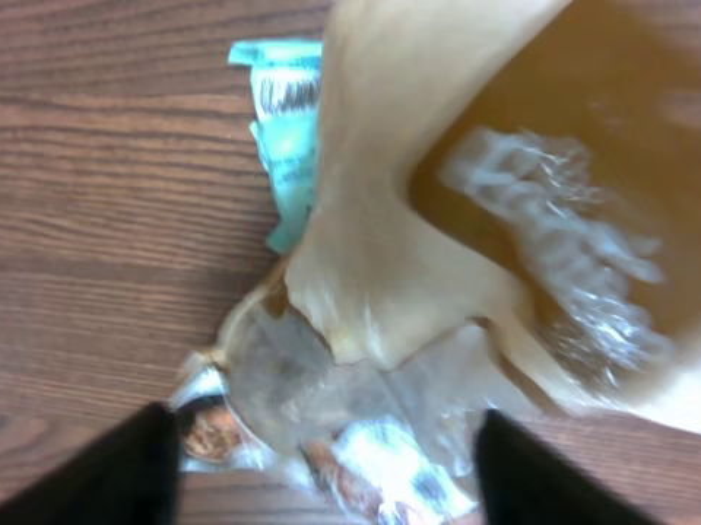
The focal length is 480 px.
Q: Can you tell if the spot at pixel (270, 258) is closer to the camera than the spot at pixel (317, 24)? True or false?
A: False
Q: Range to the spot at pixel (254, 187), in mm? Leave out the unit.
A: 193
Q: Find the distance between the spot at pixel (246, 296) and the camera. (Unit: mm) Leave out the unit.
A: 204
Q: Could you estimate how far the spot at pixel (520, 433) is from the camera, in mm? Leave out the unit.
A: 80
